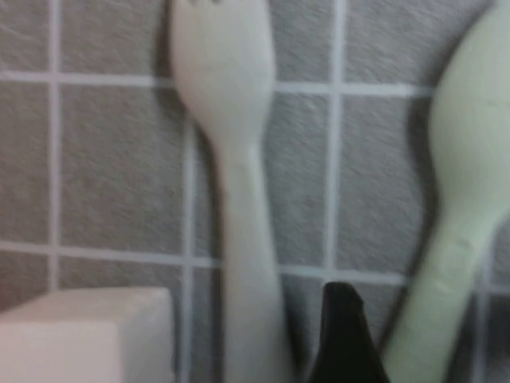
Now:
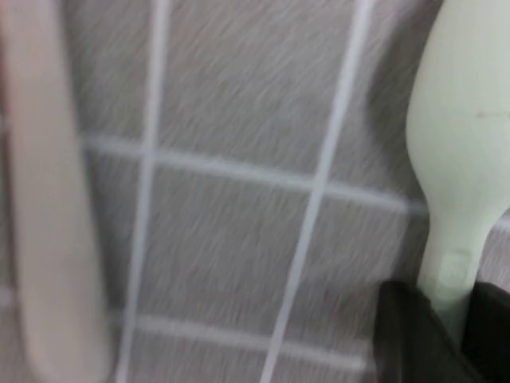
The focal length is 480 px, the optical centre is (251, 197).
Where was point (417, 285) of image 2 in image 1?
on the gripper
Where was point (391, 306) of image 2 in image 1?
on the gripper
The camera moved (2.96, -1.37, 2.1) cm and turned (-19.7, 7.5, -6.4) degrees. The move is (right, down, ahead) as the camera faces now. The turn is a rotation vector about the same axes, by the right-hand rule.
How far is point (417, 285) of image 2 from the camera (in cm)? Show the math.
In image 1: it moves with the camera, so can't triangulate
Estimated depth ≈ 11.5 cm
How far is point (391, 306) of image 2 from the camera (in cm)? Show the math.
In image 1: it moves with the camera, so can't triangulate
Estimated depth ≈ 10.1 cm
